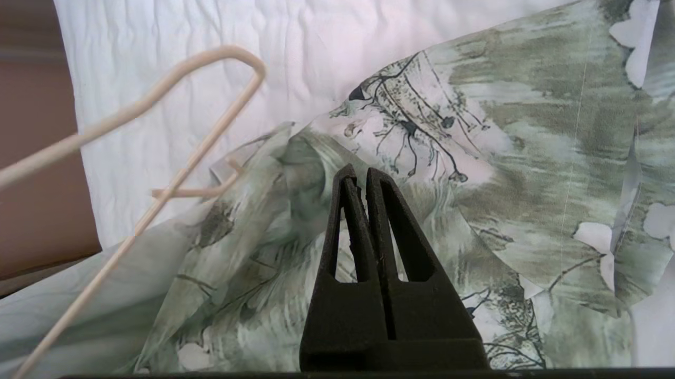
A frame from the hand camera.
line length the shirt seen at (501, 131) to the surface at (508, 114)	1.0 cm
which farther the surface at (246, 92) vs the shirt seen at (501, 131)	The surface at (246, 92)
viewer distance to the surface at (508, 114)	18.2 cm
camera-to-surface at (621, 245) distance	16.7 cm
